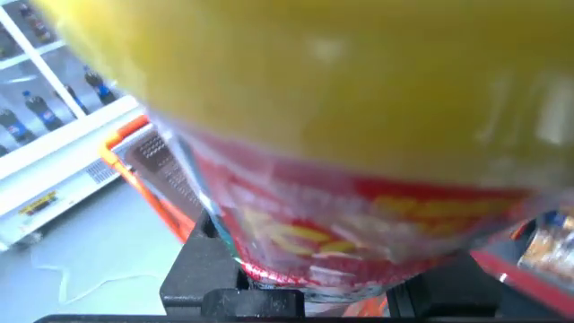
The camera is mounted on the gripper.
From the camera, how far is point <74, 185>?
~1.51 m.
How far is point <31, 281> located from point <74, 185>?
~0.47 m.
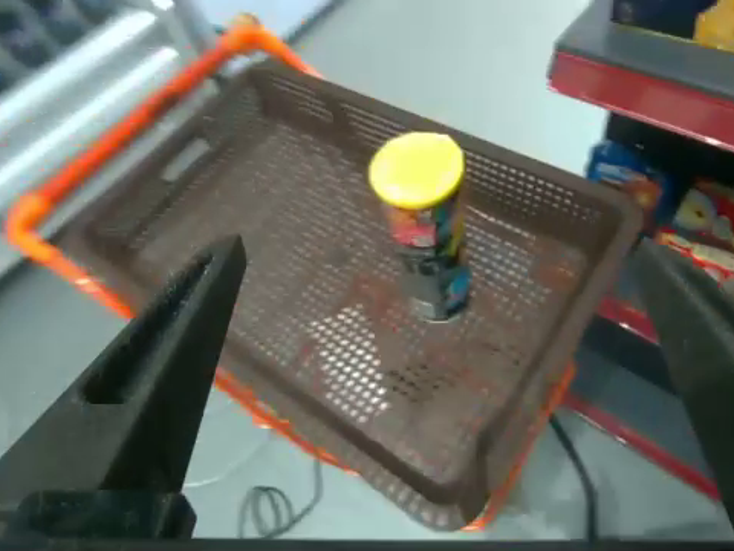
From the camera, how far is point <728, 452>?
~0.09 m.
How far is point <438, 253> located from point <454, 361>?
~0.15 m.
